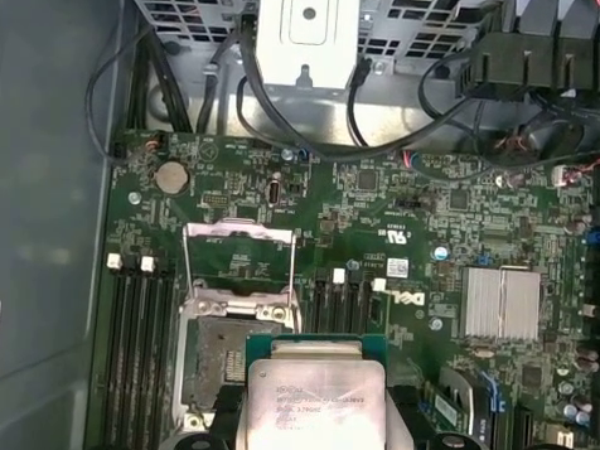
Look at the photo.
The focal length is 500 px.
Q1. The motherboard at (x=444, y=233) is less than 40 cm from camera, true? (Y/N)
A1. Y

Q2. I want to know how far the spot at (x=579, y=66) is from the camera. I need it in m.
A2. 0.244 m

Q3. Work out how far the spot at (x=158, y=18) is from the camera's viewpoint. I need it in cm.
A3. 29.6 cm

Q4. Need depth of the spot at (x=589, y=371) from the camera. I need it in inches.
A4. 12.2 in

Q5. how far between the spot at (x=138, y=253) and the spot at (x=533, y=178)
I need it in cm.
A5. 25.4 cm

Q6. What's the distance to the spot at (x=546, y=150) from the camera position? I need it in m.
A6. 0.324 m

